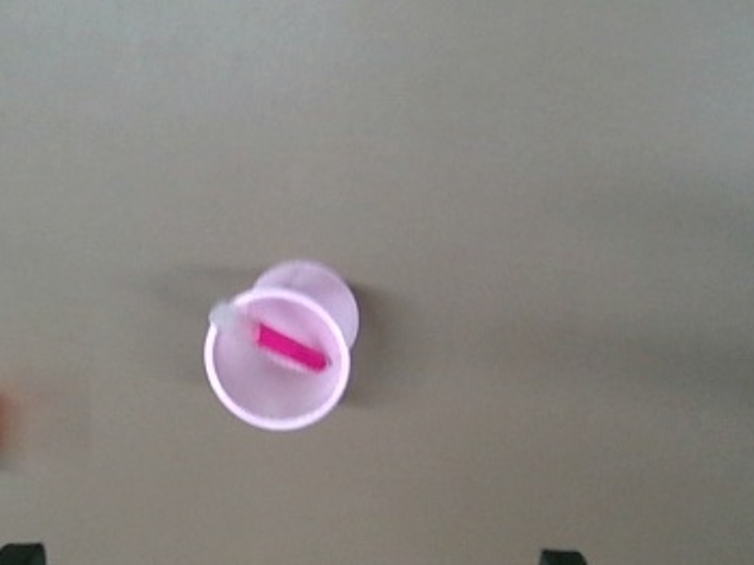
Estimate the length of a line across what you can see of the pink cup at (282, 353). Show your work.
Physical size ≈ 11.8 cm
Edge pixels: (229, 407), (348, 288)
Apparent size = √((348 − 229)² + (407 − 288)²) = 168 px
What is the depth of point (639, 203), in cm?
55.7
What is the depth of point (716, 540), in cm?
60.5
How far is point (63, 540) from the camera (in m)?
0.669
